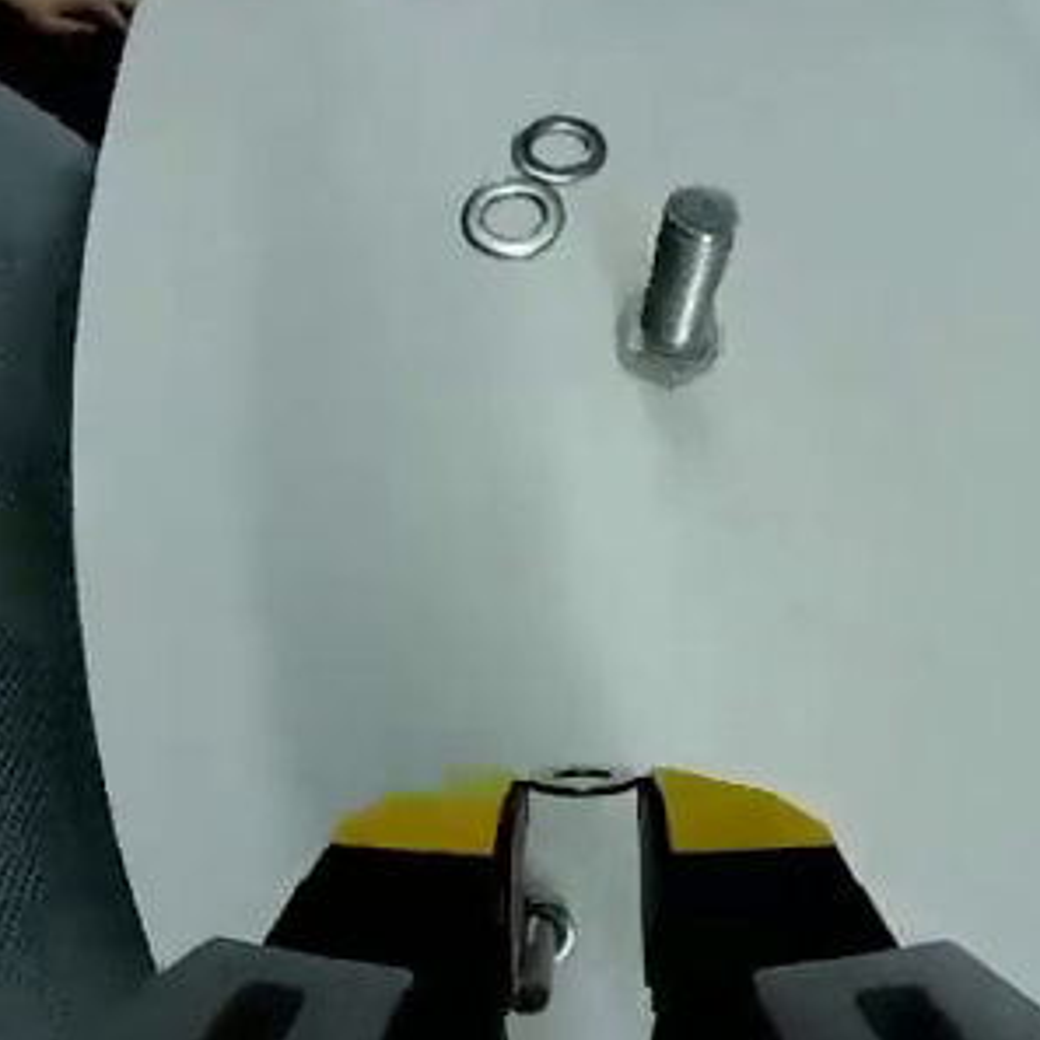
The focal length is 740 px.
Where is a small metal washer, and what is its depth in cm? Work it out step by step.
Location: (516, 246)
Endpoints: (463, 220), (562, 220)
Size in pixels = 562 - 463 = 99 px
Actual size: about 3.6 cm
Distance from the camera = focal length * actual size / size in pixels = 740 * 3.6 / 99 = 26.9 cm
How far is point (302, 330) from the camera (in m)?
0.245
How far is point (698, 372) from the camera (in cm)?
23.5
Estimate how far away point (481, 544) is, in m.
0.217
